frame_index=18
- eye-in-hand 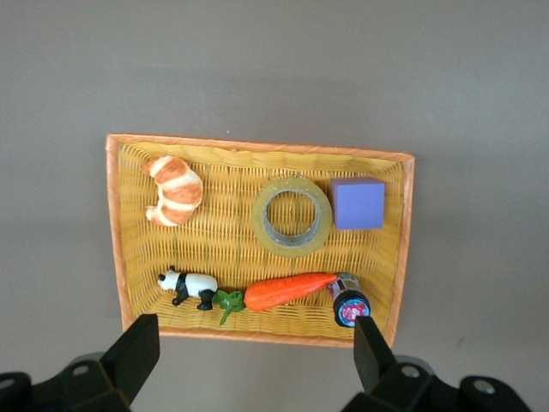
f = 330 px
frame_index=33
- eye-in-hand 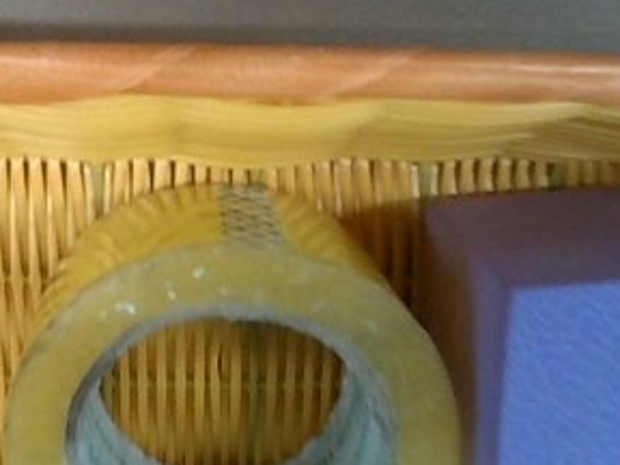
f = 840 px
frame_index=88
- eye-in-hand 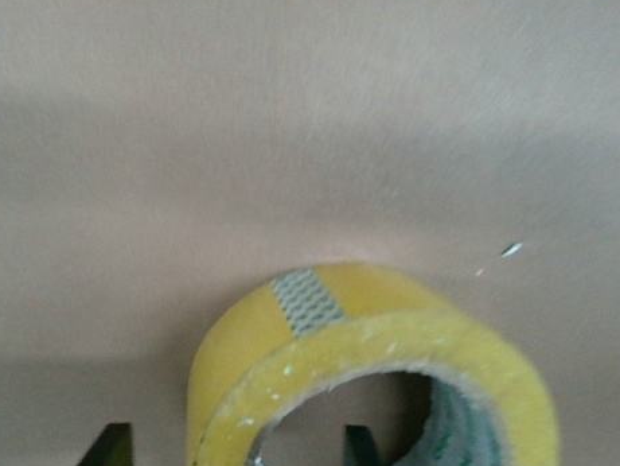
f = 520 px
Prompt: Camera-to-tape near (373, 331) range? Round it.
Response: ~12 cm

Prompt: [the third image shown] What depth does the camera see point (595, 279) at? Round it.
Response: ~19 cm

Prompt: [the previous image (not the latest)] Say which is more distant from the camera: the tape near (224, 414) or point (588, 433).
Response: the tape near (224, 414)

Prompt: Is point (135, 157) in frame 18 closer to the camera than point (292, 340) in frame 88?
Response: no

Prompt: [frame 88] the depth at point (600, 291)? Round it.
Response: ~19 cm

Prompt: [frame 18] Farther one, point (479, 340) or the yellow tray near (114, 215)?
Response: point (479, 340)

